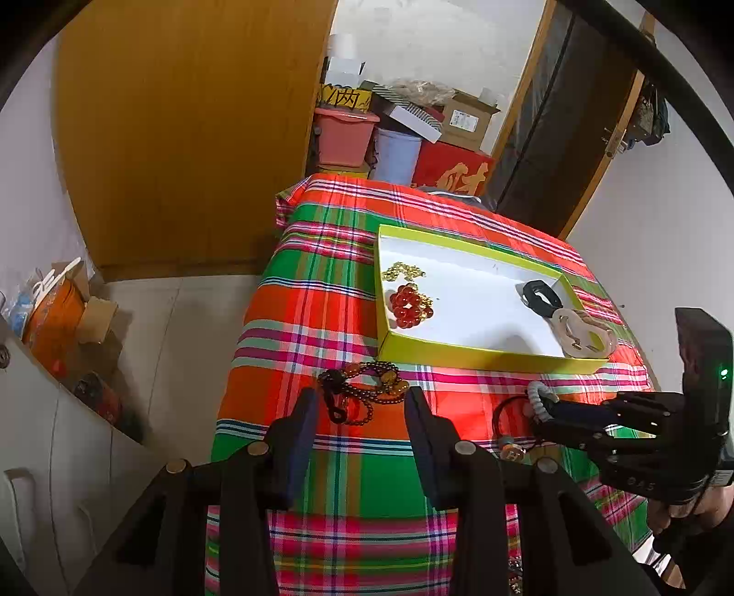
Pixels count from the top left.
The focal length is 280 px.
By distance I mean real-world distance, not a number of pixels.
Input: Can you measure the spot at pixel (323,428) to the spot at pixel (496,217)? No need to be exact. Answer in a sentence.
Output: The direct distance between the spot at pixel (323,428) and the spot at pixel (496,217) works out to 48 cm.
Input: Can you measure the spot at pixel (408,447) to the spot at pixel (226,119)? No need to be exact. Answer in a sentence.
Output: The direct distance between the spot at pixel (408,447) and the spot at pixel (226,119) works out to 75 cm.
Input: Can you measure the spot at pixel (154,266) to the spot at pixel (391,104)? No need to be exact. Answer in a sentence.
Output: The direct distance between the spot at pixel (154,266) and the spot at pixel (391,104) works out to 101 cm.
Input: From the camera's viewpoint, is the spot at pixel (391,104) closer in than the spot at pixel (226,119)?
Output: nope
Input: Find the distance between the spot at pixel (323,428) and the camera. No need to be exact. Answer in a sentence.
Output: The camera's distance to the spot at pixel (323,428) comes out to 17 cm.
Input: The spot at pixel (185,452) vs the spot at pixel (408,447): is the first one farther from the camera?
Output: yep
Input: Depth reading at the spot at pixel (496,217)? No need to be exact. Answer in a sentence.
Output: The camera is separated from the spot at pixel (496,217) by 47 cm.
